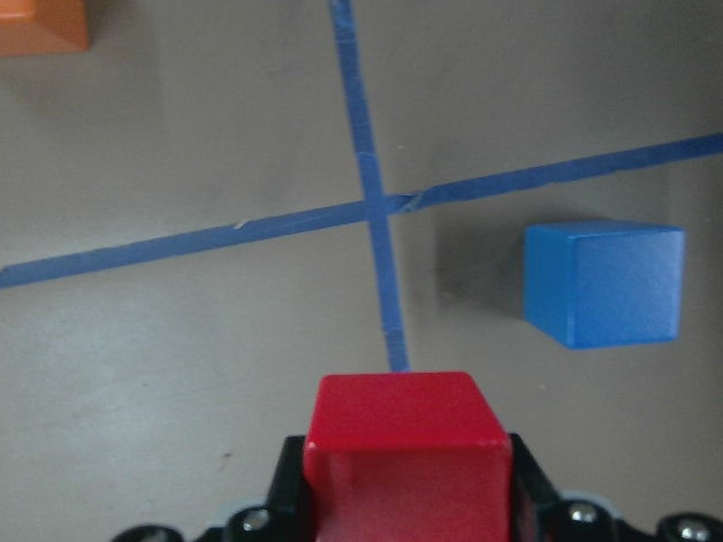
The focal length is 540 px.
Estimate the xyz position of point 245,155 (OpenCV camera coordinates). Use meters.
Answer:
(-0.054, -0.053, 0.249)

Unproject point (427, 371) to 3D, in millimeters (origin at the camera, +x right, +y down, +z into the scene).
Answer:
(34, 51, 274)

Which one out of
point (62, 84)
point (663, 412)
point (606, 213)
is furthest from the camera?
point (663, 412)

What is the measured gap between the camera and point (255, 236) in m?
0.255

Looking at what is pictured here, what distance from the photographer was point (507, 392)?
279 millimetres

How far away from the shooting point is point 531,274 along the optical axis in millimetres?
260

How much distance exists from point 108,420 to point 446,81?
0.760 ft

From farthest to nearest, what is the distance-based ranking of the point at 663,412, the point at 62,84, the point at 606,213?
the point at 663,412 → the point at 606,213 → the point at 62,84

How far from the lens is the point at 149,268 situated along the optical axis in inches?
9.98

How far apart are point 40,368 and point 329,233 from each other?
15.4 cm

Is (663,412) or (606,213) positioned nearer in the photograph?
(606,213)

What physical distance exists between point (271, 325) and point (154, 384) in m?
0.064

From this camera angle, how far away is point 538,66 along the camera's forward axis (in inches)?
9.96

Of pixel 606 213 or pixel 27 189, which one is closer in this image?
pixel 27 189

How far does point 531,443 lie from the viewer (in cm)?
28.5

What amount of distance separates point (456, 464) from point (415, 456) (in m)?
0.010

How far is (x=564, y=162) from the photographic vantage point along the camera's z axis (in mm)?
262

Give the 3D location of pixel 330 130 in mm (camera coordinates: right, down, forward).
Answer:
(-14, -66, 250)

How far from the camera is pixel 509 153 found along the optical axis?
10.19 inches

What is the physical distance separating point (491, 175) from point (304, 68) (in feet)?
0.332

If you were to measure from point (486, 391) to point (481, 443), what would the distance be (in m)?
0.156

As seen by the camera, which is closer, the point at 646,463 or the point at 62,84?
the point at 62,84

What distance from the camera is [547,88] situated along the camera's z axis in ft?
0.837
